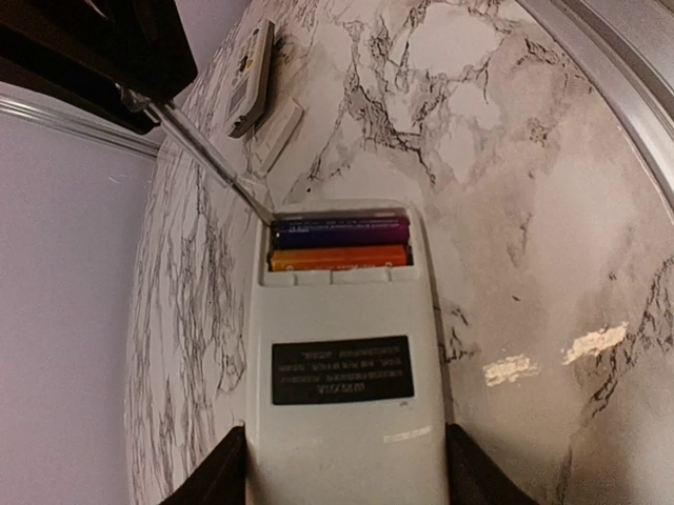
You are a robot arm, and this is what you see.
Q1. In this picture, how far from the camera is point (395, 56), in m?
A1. 0.155 metres

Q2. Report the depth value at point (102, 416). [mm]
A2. 506 millimetres

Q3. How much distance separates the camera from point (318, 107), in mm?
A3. 198 millimetres

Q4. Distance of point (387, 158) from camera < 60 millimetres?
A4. no

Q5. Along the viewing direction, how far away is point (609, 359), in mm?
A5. 68 millimetres

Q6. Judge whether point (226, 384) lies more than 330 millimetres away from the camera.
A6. no

